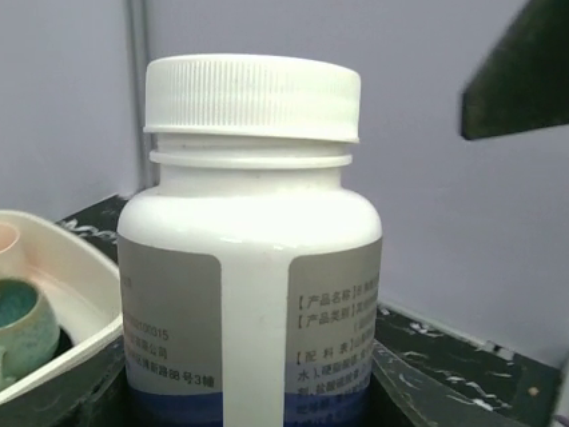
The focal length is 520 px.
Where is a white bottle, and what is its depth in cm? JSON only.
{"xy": [250, 254], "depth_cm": 7.8}
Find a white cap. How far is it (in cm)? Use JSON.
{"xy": [262, 96], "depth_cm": 7.7}
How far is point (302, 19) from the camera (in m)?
0.660
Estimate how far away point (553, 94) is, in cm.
13.5
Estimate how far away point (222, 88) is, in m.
0.078
